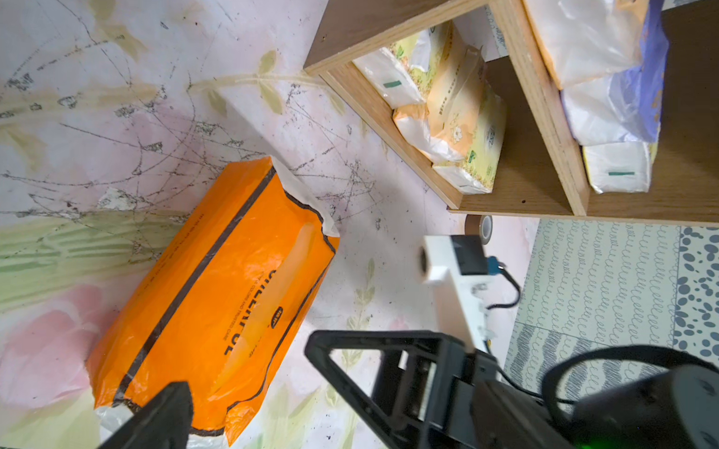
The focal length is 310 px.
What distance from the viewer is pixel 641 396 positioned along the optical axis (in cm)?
16.4

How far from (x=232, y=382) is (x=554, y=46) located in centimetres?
28.0

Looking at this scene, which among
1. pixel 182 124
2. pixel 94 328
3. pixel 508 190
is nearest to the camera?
pixel 94 328

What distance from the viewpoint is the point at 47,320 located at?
0.17 metres

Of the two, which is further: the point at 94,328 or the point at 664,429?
the point at 94,328

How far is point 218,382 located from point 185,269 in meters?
0.06

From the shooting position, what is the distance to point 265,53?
26.0cm

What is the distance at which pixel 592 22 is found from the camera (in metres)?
0.19

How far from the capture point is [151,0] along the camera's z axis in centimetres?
19.6

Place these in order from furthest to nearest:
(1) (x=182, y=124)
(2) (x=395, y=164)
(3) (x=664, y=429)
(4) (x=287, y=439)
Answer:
(2) (x=395, y=164)
(4) (x=287, y=439)
(1) (x=182, y=124)
(3) (x=664, y=429)

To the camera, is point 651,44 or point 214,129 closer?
point 214,129

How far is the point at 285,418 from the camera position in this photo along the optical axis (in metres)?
0.30

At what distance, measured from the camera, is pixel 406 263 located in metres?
0.44

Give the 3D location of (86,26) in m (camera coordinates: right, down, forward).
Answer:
(-0.163, -0.111, 0.172)

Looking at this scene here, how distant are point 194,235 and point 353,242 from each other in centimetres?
20.1

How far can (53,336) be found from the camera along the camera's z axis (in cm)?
17.0

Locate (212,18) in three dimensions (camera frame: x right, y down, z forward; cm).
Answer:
(-11.1, -14.6, 22.6)

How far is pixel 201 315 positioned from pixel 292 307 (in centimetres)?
5.9

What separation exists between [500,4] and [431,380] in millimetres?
205

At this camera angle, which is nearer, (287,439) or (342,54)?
(342,54)

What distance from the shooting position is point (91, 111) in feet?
0.58

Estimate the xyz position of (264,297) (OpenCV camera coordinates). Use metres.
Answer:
(-0.059, 0.041, 0.186)

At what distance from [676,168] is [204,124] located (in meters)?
0.47
